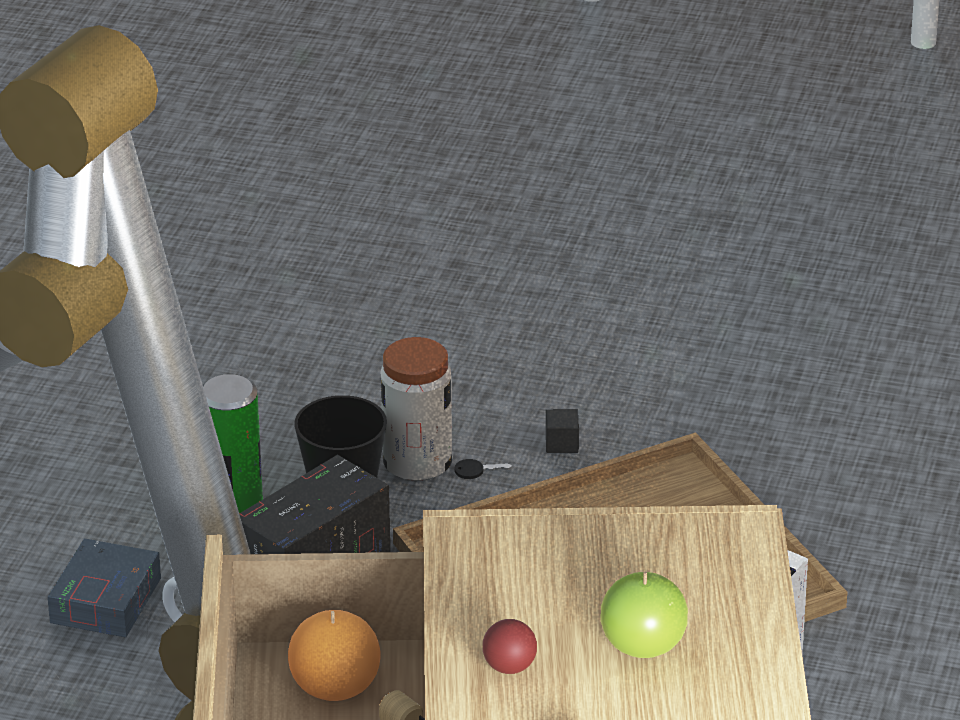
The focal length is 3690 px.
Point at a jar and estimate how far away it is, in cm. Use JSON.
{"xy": [417, 409], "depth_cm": 337.6}
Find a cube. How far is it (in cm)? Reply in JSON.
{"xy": [562, 431], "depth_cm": 345.0}
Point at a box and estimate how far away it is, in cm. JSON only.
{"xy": [104, 587], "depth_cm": 325.5}
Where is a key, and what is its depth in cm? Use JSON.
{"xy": [476, 468], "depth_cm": 344.1}
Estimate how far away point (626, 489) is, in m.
3.414
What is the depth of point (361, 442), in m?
3.423
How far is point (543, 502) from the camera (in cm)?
339.8
